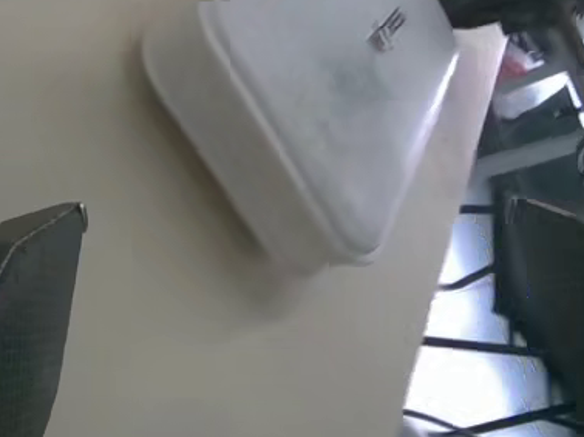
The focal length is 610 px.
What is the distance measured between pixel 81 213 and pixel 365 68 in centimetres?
12.4

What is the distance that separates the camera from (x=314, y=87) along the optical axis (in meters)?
0.165

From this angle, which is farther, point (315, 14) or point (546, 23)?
point (546, 23)

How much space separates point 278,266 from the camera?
0.184 meters

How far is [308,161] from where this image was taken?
15.1 cm

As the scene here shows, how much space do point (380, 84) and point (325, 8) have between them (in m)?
0.032

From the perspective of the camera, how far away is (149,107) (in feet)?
0.506

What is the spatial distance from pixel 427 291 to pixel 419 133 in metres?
0.080

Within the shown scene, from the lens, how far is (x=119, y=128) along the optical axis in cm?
14.5

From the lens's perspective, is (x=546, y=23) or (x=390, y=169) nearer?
(x=390, y=169)

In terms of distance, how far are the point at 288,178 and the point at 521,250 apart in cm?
6.4

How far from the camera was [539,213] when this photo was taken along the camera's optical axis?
0.096 meters

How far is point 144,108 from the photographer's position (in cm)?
15.3

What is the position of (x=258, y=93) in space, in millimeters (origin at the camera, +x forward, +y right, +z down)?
(145, -8, -30)

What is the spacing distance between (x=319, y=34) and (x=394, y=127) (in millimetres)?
40

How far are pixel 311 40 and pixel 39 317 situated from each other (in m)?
0.121

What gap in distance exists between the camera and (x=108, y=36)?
148 millimetres

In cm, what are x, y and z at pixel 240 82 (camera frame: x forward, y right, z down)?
(14.3, -1.2, -3.2)

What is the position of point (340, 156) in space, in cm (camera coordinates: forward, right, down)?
(16.3, 1.3, -1.7)

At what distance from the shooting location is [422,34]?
25.4 cm
